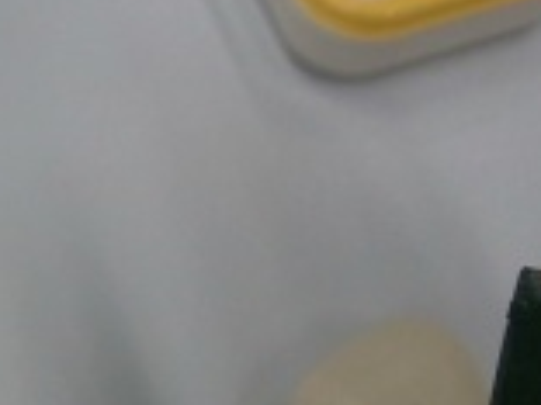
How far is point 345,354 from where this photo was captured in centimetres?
19.5

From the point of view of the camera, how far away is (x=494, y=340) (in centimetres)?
23.1

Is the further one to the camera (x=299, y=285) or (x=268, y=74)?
(x=268, y=74)

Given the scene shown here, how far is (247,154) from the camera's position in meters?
0.241

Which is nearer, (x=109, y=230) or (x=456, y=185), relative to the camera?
(x=109, y=230)

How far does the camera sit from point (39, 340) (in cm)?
20.4

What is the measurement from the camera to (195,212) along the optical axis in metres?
0.230

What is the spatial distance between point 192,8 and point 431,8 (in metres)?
0.077

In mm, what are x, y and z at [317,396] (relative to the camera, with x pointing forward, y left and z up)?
(190, -11, -48)

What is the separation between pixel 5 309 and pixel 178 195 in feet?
0.206

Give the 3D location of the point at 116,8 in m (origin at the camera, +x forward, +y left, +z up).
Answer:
(0.255, 0.052, 0.066)

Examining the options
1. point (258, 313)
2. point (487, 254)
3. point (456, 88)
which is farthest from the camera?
point (456, 88)

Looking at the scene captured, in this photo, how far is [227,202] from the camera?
233 mm

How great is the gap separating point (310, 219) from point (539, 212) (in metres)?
0.070

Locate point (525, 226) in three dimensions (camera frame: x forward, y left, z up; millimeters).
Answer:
(248, -75, -8)

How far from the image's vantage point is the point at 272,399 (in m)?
0.210

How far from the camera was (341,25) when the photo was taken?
0.750 feet

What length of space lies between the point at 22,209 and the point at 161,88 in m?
0.061

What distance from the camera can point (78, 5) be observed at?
0.253 metres

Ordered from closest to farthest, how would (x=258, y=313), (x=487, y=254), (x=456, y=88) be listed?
(x=258, y=313)
(x=487, y=254)
(x=456, y=88)

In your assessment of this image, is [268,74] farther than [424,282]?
Yes

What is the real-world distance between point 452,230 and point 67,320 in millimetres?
118

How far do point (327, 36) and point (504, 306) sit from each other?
0.308ft
